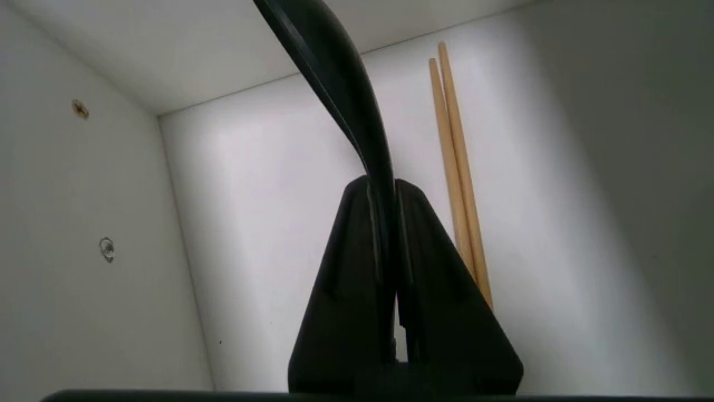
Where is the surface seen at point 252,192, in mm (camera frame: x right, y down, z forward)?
(-64, -5, 227)

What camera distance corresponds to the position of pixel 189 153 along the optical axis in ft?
0.78

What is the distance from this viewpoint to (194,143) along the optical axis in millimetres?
238

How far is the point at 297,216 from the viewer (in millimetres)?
221

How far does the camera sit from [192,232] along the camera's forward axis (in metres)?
0.23

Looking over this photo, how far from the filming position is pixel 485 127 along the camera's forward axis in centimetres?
21.6

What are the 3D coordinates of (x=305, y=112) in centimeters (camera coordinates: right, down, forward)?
(-3.2, -5.6, 23.2)

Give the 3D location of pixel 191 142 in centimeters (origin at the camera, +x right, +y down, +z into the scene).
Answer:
(-10.7, -3.8, 23.8)

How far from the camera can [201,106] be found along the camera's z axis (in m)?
0.24

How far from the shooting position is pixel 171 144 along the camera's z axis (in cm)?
23.8

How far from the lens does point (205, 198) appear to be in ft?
0.76

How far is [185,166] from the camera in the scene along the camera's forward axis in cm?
23.5
